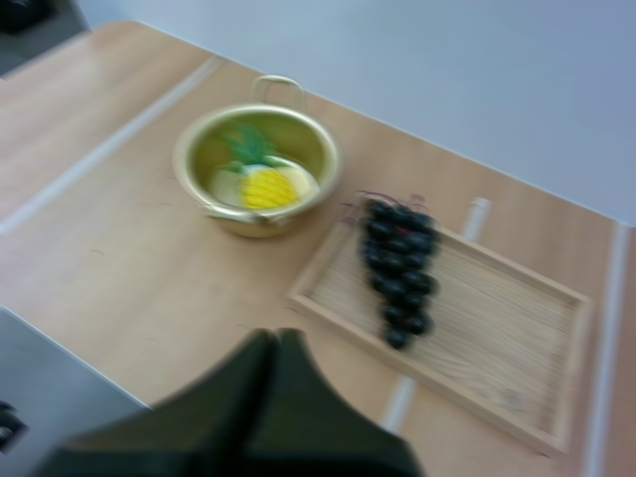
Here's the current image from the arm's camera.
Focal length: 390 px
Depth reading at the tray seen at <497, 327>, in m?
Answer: 0.377
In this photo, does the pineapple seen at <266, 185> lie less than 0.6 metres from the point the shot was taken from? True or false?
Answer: True.
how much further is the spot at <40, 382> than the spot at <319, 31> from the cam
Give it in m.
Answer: 0.536
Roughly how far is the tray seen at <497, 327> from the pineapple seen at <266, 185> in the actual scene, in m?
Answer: 0.271
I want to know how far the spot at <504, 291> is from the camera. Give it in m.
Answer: 0.400
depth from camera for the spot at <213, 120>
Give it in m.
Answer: 0.426
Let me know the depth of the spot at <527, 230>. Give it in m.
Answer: 0.456
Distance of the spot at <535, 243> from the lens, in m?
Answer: 0.447
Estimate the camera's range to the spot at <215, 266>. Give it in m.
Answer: 0.404
